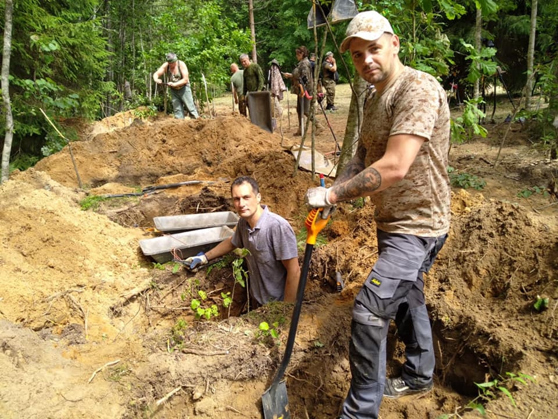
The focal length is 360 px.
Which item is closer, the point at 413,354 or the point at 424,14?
the point at 413,354

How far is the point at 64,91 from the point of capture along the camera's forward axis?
9.05m

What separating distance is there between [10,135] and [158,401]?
200 inches

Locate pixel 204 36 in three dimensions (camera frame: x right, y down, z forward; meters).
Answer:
(-2.29, -5.33, 11.02)

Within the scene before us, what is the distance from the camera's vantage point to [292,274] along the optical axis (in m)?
3.00

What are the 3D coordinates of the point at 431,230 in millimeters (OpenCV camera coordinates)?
(835, 113, 1948)

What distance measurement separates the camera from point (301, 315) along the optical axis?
8.95ft

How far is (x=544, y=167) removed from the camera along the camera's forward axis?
17.8 feet

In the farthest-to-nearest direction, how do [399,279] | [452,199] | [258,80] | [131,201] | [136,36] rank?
[136,36], [258,80], [131,201], [452,199], [399,279]

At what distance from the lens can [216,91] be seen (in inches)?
598

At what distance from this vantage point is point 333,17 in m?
4.01

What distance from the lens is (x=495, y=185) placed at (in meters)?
5.13

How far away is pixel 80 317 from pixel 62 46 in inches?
305

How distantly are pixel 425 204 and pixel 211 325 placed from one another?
179 centimetres

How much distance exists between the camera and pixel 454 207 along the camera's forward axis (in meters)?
3.92

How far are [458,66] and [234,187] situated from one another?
10.7m

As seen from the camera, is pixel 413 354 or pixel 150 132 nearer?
pixel 413 354

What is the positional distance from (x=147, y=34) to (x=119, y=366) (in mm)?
18470

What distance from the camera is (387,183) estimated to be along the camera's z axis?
1681 millimetres

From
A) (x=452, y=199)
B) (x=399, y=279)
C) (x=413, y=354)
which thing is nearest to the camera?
(x=399, y=279)

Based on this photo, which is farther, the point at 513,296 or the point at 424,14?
the point at 424,14

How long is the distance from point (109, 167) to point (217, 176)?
2.52 metres

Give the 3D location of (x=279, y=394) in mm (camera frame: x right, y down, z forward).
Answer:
(6, 1168, 2254)
